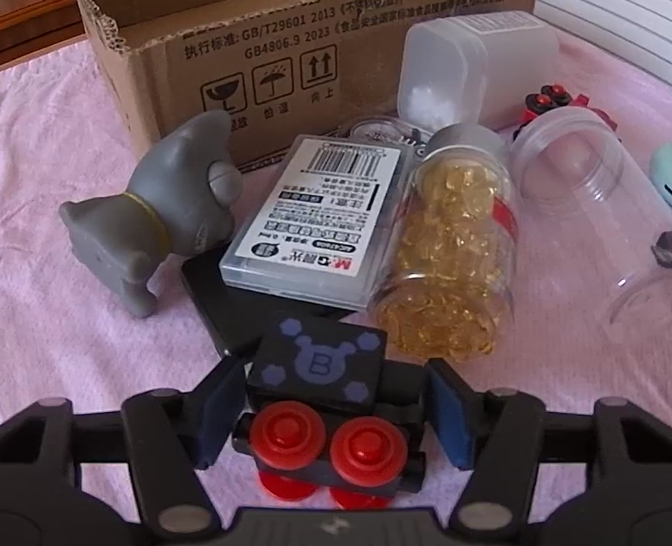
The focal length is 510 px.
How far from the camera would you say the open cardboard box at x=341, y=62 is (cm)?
23.1 centimeters

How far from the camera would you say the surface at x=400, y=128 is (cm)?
25.3 centimeters

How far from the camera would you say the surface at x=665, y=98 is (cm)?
30.5 centimeters

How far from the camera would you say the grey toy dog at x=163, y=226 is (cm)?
17.6 centimeters

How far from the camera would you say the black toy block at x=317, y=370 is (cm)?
13.0 centimeters

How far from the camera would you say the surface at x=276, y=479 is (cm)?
13.1 centimeters

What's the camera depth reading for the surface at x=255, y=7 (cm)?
38.4 centimeters

